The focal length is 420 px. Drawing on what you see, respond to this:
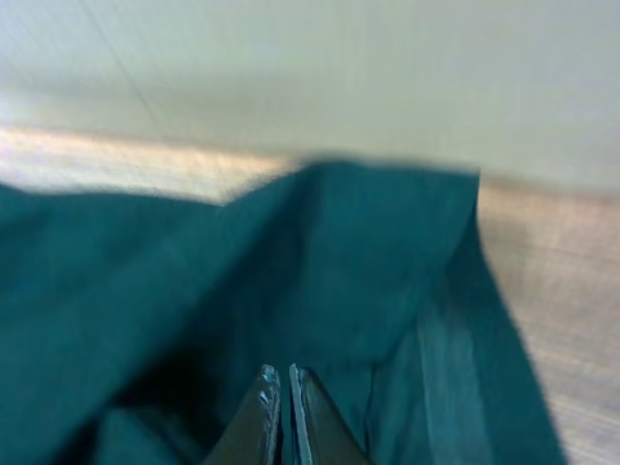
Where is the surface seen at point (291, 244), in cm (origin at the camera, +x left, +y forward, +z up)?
(1.0, 21.1, -0.6)

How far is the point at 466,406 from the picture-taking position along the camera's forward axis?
173 millimetres

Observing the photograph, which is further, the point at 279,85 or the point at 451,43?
the point at 279,85

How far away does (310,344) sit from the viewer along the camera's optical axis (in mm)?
197

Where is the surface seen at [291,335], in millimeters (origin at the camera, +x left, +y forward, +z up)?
(9, 199, -49)

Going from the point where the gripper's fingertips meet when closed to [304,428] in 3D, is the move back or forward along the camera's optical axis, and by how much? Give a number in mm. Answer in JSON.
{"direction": "back", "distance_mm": 30}

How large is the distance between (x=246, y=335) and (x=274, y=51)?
0.452 ft

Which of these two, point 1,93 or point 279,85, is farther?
point 1,93

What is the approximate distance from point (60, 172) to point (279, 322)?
0.21 metres

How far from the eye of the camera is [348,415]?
7.20 inches

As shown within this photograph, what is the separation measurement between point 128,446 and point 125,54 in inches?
7.91

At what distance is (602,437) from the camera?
0.17 metres

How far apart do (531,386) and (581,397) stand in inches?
0.92

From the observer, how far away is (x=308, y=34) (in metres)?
0.19

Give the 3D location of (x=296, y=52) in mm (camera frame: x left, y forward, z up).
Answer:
(7, 200, 86)

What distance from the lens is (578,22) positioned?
15.5cm

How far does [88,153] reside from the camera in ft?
0.99

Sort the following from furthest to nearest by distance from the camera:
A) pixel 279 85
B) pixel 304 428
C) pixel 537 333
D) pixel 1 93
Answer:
pixel 1 93
pixel 279 85
pixel 537 333
pixel 304 428

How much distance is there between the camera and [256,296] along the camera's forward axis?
20.3 cm

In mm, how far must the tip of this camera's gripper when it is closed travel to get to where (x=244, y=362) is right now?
107

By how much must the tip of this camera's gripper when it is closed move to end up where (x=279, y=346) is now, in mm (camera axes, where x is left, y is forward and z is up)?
(11, 103, -19)

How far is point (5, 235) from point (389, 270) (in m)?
0.21

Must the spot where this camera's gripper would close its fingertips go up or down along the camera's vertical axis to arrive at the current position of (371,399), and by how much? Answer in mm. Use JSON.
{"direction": "down", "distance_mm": 39}

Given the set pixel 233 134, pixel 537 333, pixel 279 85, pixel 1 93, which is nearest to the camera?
pixel 537 333

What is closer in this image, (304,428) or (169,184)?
(304,428)

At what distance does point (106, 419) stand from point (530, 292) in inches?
7.99

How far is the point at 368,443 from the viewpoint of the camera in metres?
0.18
